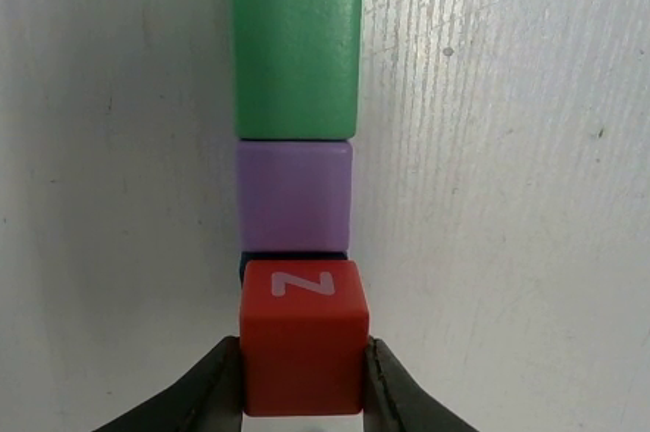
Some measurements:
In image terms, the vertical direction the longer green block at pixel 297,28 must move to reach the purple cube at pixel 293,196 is down.
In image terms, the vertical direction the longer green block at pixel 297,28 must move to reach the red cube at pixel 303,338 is down.
